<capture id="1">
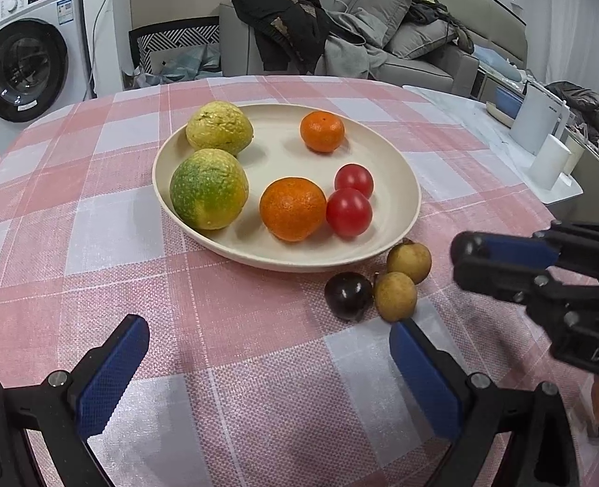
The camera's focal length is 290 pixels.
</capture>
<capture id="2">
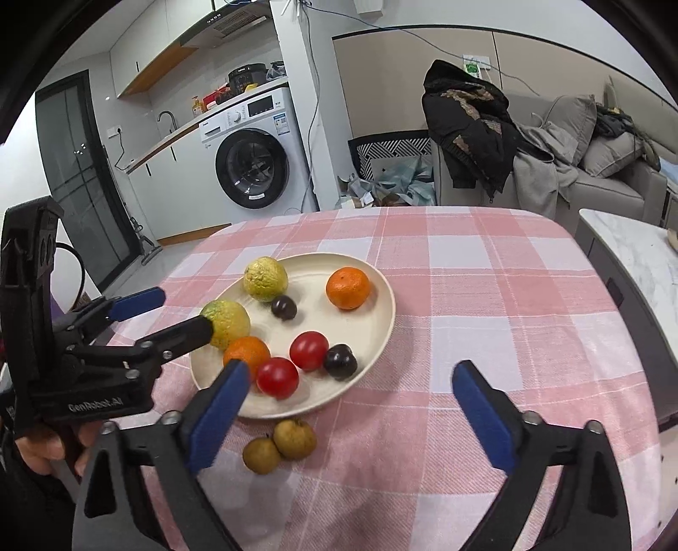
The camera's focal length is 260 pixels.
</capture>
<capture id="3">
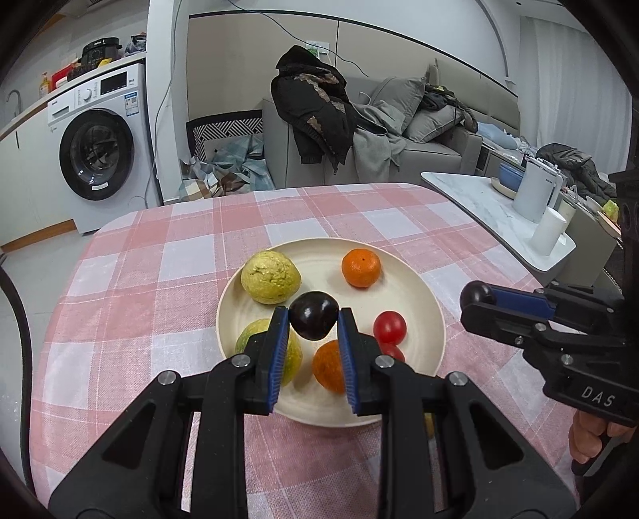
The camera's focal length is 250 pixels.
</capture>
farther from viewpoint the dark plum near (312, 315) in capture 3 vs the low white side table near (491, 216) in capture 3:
the low white side table
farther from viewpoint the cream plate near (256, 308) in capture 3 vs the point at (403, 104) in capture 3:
the point at (403, 104) in capture 3
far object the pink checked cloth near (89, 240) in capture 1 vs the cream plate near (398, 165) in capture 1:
the cream plate
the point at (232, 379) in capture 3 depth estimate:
2.7 inches
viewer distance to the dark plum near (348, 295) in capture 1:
5.6 inches
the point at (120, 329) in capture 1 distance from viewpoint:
3.5 inches
